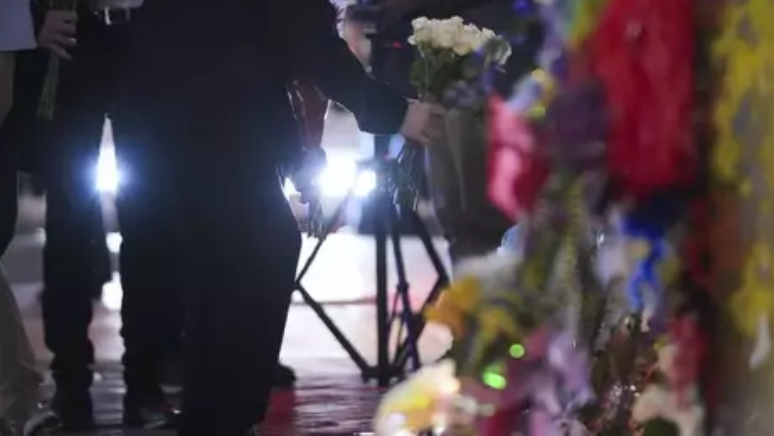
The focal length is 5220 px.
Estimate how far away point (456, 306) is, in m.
11.748
